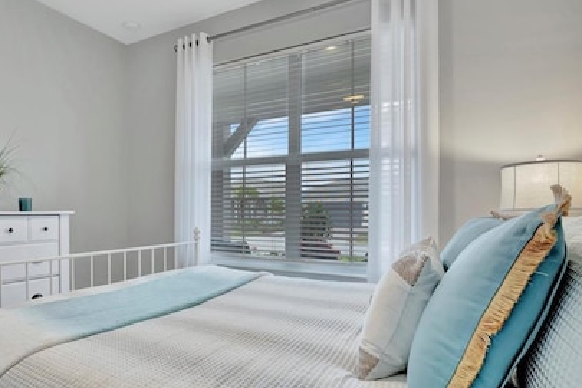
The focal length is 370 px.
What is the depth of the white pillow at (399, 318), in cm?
83.8
